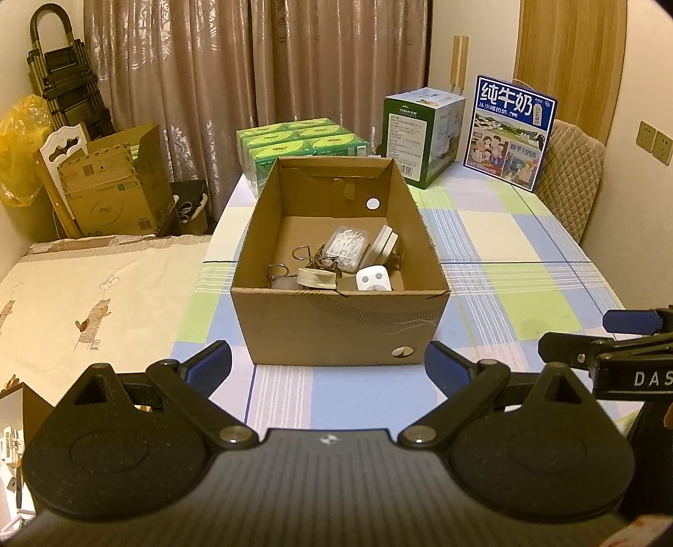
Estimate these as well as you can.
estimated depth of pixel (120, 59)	1164 millimeters.
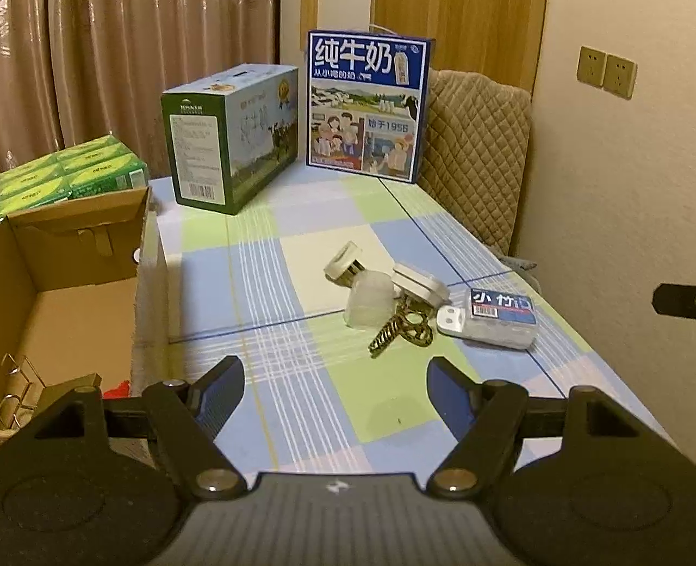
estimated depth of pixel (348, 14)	765 millimeters.
